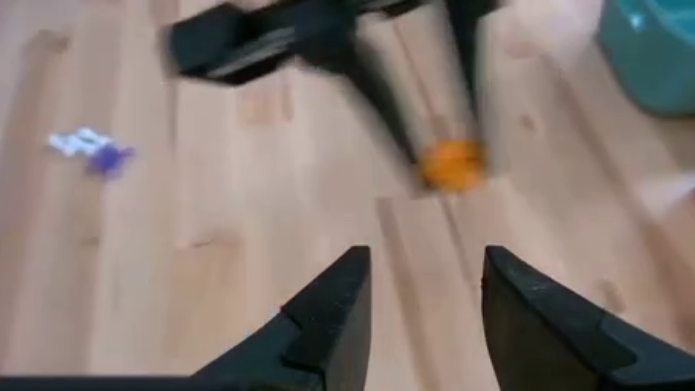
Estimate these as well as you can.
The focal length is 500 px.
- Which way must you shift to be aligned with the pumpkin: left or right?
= right
